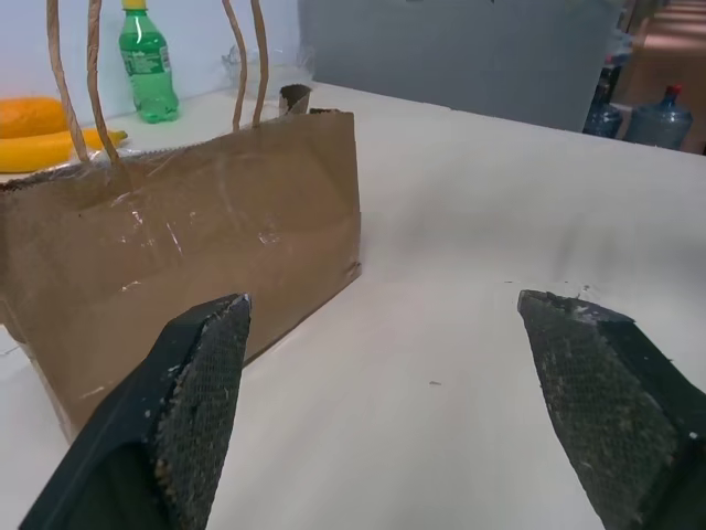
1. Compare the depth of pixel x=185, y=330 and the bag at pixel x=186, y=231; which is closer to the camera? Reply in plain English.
Closer: pixel x=185, y=330
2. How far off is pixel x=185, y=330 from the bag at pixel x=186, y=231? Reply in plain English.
Close to 15.7 centimetres.
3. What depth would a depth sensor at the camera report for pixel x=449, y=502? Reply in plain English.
About 19.2 centimetres.
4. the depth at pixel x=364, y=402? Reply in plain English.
About 23.8 centimetres.
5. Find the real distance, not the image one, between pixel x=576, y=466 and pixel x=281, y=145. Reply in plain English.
That's roughly 21.8 centimetres.
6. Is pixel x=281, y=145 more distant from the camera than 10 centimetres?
yes
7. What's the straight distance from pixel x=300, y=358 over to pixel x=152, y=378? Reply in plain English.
Around 20.4 centimetres, point to point.
